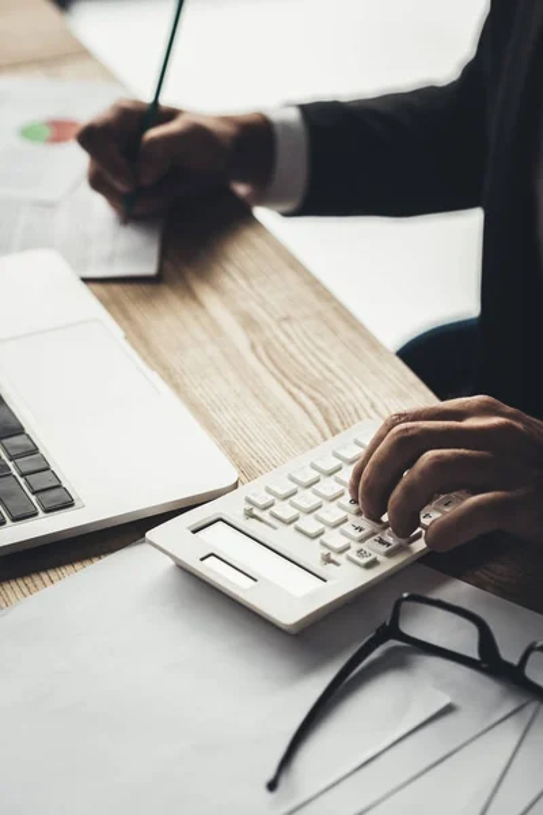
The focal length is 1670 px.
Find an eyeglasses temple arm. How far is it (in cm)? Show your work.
Location: (326, 698)
Edge pixels: (266, 787), (383, 624)
Apparent size = √((383 − 266)² + (787 − 624)²) = 201 px
Physical size ≈ 10.0 cm
Depth = focal length × physical size / apparent size = 1670 × 10.0 / 201 = 83.1 cm
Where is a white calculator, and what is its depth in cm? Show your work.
Location: (293, 538)
Edge pixels: (171, 557), (459, 500)
Apparent size = √((459 − 171)² + (557 − 500)²) = 294 px
Physical size ≈ 15.6 cm
Depth = focal length × physical size / apparent size = 1670 × 15.6 / 294 = 88.6 cm
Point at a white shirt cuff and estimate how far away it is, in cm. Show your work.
Location: (288, 160)
Edge pixels: (285, 213), (291, 107)
Apparent size = √((291 − 285)² + (213 − 107)²) = 106 px
Physical size ≈ 8.0 cm
Depth = focal length × physical size / apparent size = 1670 × 8.0 / 106 = 126.0 cm
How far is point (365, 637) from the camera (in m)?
0.86
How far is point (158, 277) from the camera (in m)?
1.12
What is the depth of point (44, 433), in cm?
95.6
